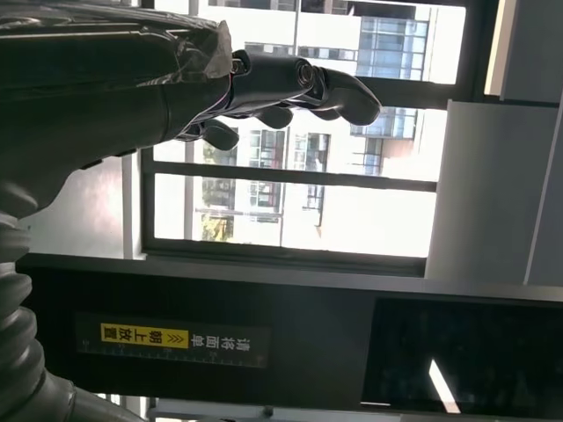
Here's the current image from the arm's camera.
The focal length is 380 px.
what is distance of point (499,244) to the camera
Use millimeters. Answer in JSON. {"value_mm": 1790}
Is point (496,133) further away from the camera than point (242,361)? Answer in JSON. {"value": true}
Of the two, point (424,163) and point (260,360), which one is farther back? Answer in JSON. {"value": "point (424,163)"}
Is point (265,311) less than 200 mm away from where the picture was taken? Answer in JSON. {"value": false}
distance camera point (110,340)
Use millimeters. Answer in JSON. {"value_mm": 357}
